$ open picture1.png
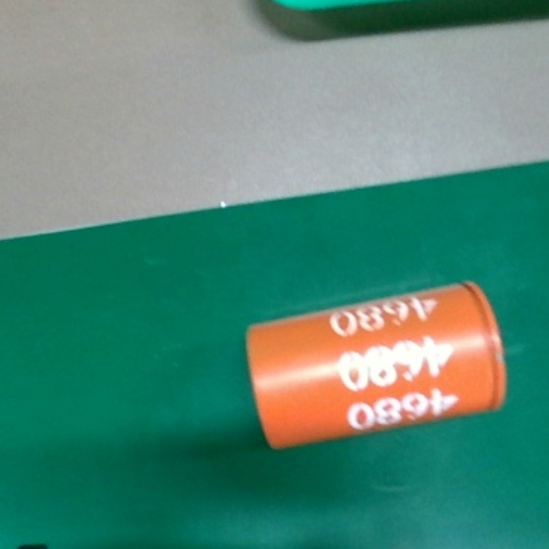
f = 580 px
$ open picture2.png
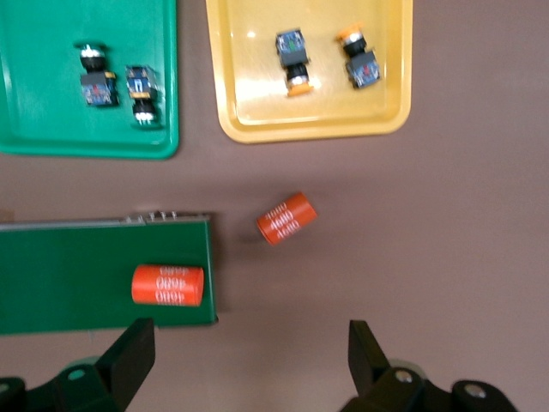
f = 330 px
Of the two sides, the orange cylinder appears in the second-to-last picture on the right.
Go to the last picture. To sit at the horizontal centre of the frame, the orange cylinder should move right.
